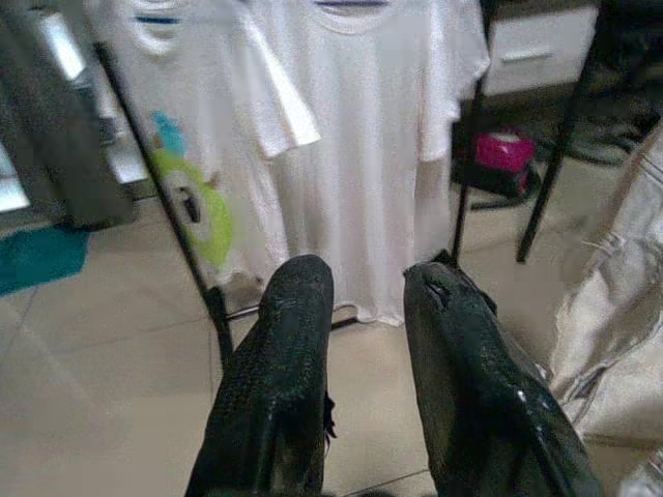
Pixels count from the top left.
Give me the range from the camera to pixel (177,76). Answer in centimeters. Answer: I'd say 64.8 centimeters.
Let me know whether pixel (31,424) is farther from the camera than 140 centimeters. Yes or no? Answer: No
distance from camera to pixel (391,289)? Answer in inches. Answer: Depth: 39.9 inches.
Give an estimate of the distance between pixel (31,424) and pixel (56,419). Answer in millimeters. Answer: About 51 millimeters, straight-line.
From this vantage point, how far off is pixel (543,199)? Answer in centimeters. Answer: About 101.8 centimeters from the camera.
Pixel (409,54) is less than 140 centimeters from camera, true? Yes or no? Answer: Yes
